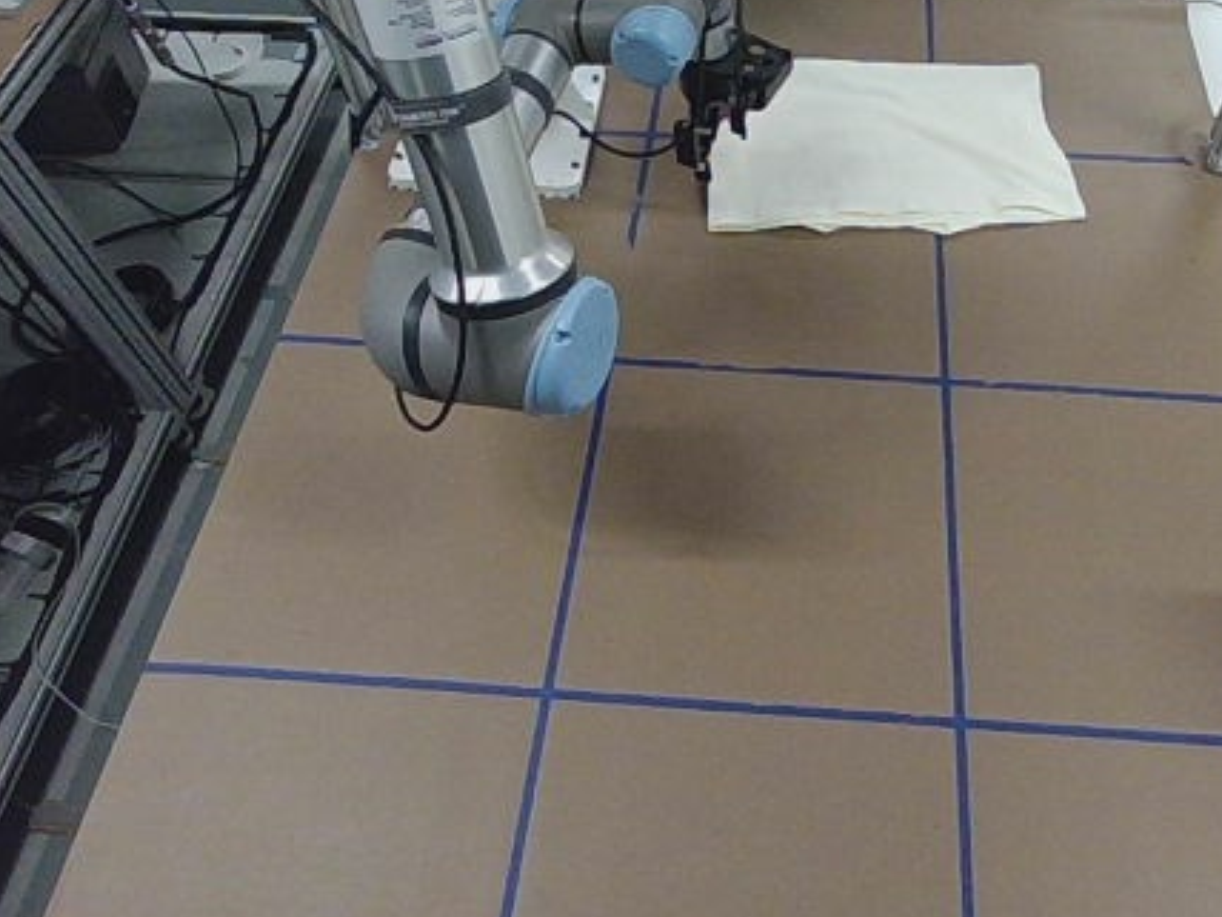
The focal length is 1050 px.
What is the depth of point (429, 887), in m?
0.921
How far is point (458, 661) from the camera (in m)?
1.040
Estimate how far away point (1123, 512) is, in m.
1.137
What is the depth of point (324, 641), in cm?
105.3
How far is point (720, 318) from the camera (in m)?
1.290
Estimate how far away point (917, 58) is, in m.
1.575
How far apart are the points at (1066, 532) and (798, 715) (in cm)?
35.1
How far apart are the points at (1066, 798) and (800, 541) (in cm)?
35.2
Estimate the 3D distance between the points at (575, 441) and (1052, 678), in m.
0.564
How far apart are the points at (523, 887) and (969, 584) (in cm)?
51.2
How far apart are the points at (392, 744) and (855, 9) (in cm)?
124.5
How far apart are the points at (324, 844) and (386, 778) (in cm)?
7.3
